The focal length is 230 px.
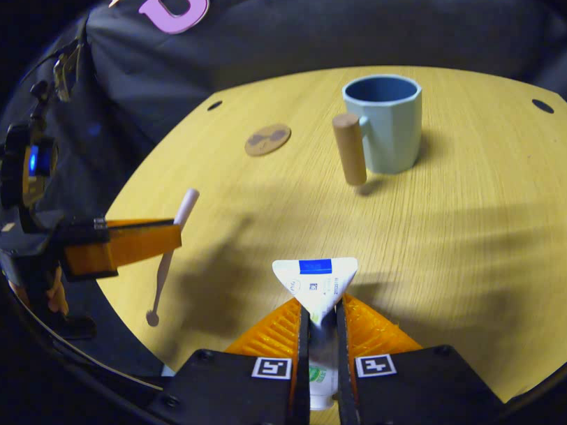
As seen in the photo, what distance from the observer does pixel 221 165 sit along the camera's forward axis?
0.351 meters

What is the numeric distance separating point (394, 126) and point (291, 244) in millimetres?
156

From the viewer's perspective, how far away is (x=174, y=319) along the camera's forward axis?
220mm

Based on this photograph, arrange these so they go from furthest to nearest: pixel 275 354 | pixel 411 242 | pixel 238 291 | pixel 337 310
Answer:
pixel 238 291 > pixel 411 242 > pixel 337 310 > pixel 275 354

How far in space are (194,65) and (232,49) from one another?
167mm

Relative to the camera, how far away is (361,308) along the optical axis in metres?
0.116

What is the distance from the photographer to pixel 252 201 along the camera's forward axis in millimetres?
272

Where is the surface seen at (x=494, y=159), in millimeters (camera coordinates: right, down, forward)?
(244, -70, 169)

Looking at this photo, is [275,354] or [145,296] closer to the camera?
[275,354]

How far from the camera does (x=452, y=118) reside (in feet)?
0.746

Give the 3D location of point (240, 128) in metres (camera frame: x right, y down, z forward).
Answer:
(-0.090, -0.187, 0.411)

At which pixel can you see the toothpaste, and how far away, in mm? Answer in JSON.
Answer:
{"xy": [315, 280], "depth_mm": 128}

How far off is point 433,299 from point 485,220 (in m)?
0.098

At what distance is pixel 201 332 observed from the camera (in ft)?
0.646

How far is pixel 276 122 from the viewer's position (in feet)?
1.213

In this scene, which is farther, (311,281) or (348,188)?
(348,188)

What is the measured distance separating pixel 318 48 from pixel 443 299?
0.627 m

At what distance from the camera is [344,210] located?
0.705 ft
